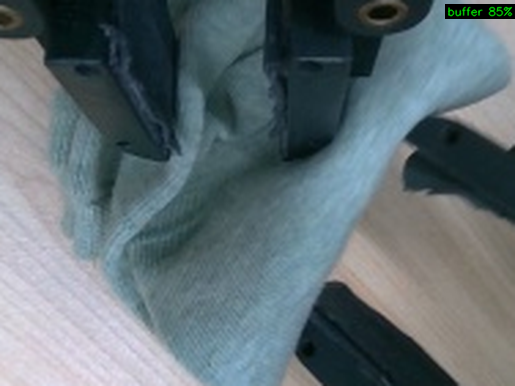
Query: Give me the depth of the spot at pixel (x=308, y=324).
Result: ~11.1cm.
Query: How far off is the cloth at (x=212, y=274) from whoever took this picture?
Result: ~8.6cm.
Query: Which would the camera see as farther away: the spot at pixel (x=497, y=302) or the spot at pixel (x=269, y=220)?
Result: The spot at pixel (x=497, y=302).
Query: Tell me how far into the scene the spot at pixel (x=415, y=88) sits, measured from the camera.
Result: ~8.2cm.
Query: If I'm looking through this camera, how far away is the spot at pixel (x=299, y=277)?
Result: ~8.3cm.
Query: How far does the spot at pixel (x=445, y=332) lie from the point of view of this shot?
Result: ~17.7cm.
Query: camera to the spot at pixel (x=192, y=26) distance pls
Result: ~9.1cm.
